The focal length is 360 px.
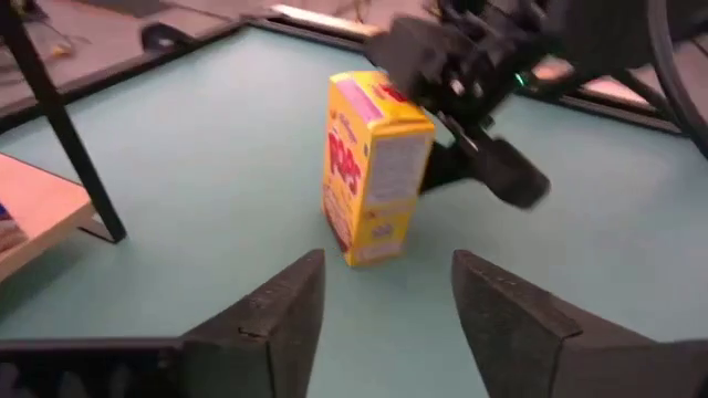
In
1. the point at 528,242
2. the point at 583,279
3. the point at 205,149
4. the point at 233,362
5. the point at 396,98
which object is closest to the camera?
the point at 233,362

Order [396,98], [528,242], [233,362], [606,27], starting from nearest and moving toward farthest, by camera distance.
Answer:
[233,362]
[606,27]
[396,98]
[528,242]

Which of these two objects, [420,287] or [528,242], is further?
[528,242]

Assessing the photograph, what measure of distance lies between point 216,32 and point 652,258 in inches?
25.25

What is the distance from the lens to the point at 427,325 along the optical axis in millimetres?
245

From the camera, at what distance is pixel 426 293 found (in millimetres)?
264

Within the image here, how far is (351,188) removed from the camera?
0.782 ft

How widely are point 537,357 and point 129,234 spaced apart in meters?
0.300

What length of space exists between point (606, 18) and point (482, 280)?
0.161 m

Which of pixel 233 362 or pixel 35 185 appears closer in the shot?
pixel 233 362

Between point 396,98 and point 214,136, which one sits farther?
point 214,136

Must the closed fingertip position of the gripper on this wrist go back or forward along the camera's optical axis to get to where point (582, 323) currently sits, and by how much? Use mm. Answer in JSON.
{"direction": "back", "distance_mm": 47}

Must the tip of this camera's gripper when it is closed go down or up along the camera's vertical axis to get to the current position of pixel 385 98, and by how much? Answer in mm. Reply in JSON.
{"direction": "up", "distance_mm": 82}

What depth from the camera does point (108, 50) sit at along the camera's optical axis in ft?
8.732

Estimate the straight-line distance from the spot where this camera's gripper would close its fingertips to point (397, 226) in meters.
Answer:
0.150

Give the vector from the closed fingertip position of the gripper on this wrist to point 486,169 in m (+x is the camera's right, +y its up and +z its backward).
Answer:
(0.071, 0.040, -0.116)

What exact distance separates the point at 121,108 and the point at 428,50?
376mm

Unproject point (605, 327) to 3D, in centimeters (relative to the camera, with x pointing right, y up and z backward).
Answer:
(4.3, -2.2, -6.1)

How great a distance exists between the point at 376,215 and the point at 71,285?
0.701 feet

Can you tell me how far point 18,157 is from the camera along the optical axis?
0.332 metres

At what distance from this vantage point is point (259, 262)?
0.271m

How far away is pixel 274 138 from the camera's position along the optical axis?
39.2 cm

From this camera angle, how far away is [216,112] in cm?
42.1

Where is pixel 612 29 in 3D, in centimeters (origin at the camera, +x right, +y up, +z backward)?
(12.3, 8.4, -17.1)

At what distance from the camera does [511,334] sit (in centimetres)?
7.3

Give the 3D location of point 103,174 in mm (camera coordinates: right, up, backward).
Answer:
(-233, 26, -326)

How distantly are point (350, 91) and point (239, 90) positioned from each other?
0.293 metres
